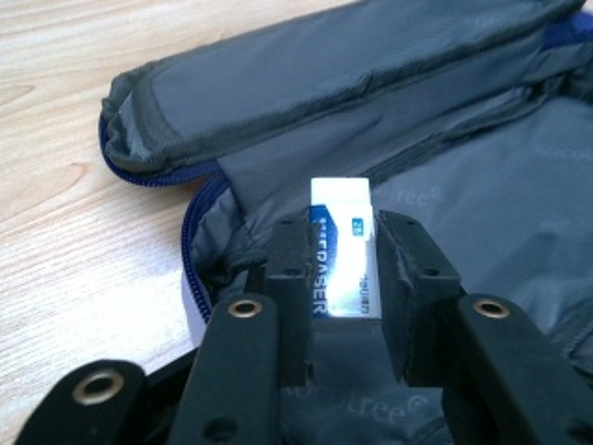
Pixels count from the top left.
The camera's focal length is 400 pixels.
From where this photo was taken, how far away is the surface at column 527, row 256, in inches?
Roughly 5.9 inches from the viewpoint.
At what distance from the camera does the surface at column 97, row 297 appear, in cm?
The surface at column 97, row 297 sits about 15.7 centimetres away.
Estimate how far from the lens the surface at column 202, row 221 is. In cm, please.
Around 13.8 centimetres.
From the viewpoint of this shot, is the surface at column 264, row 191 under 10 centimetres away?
nope
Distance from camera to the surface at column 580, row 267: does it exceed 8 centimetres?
yep
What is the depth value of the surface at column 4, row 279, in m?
The depth is 0.161 metres.
